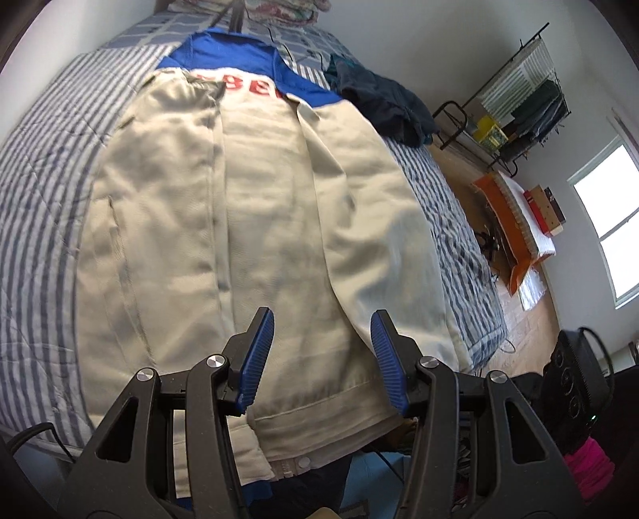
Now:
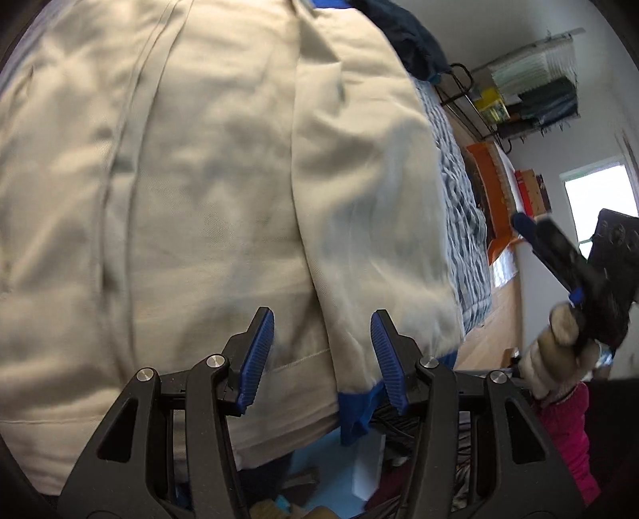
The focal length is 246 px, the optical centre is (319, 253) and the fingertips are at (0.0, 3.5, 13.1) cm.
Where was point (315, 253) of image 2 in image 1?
[356, 320]
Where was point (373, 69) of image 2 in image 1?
[371, 168]
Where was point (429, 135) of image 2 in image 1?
[421, 216]
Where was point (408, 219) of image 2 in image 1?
[411, 288]
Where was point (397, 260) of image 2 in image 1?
[406, 318]
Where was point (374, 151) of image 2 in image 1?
[380, 247]
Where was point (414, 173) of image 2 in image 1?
[412, 253]
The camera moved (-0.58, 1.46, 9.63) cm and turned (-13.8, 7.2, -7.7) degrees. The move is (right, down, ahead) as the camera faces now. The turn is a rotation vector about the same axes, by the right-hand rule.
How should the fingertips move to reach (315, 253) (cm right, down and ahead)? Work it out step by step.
Match in image 1: (356, 320)
Lens distortion: too large to triangulate
Estimated depth: about 15.7 cm
Right of the camera = (x - centre x) * depth / focal length = (315 - 319) * 15.7 / 246 = -0.3 cm
Down from the camera = (y - centre y) * depth / focal length = (253 - 253) * 15.7 / 246 = 0.0 cm
Offset = (right, down, depth) - fingertips = (-0.3, 0.0, 15.7) - (0.0, 3.5, 13.1) = (-0.3, -3.5, 2.6) cm
Between the fingers? no
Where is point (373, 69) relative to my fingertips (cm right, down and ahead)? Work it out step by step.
Match in image 1: (371, 168)
Lens distortion: too large to triangulate
Estimated depth: about 21.7 cm
Right of the camera: about 6.1 cm
Down from the camera: about -20.9 cm
Offset = (right, down, depth) - fingertips = (6.1, -20.9, 21.7) - (0.0, 3.5, 13.1) = (6.1, -24.4, 8.6) cm
Between the fingers? no
